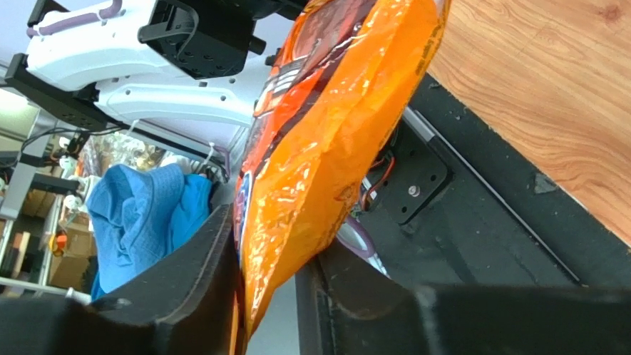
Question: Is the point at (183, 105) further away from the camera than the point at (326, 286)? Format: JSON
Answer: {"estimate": true}

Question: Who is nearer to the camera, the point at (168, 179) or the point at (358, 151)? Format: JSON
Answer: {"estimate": "point at (358, 151)"}

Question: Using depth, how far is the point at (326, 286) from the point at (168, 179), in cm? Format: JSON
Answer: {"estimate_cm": 71.3}

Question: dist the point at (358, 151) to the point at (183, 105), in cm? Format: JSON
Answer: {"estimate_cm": 36.2}

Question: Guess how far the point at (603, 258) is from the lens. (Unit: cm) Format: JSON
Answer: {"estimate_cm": 32.7}

